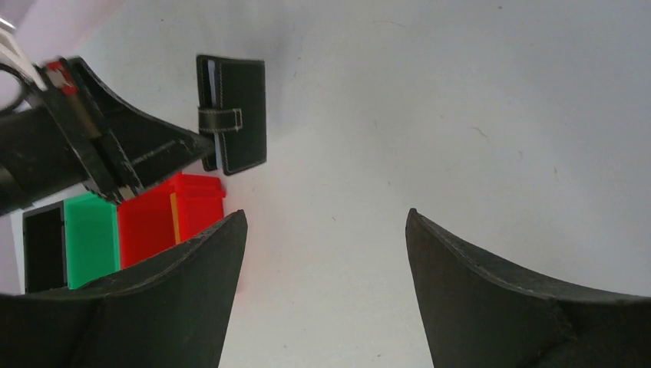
Q: Give the straight-line distance between the card holder @ x=239, y=115 and the tool tip.
Options: 775 millimeters | 200 millimeters | 102 millimeters | 394 millimeters
A: 200 millimeters
